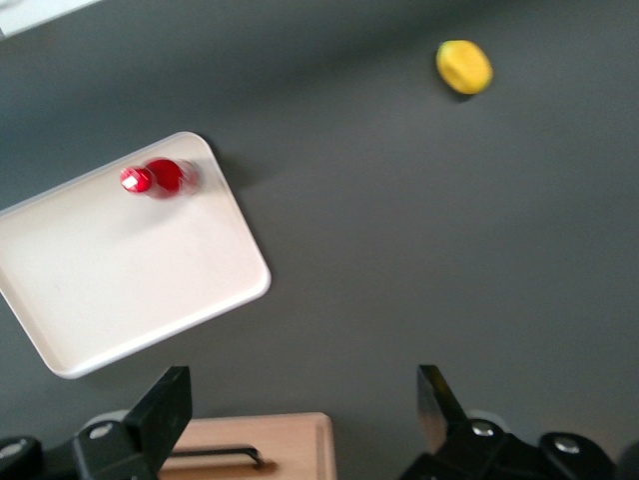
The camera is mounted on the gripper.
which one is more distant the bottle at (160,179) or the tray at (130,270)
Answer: tray
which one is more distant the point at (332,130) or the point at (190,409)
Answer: point at (332,130)
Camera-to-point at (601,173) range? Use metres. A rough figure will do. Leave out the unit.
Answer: 0.62
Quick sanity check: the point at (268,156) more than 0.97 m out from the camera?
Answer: No
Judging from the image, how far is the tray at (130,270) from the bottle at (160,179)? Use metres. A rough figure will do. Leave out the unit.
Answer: 0.22
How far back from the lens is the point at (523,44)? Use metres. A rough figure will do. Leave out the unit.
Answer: 0.57
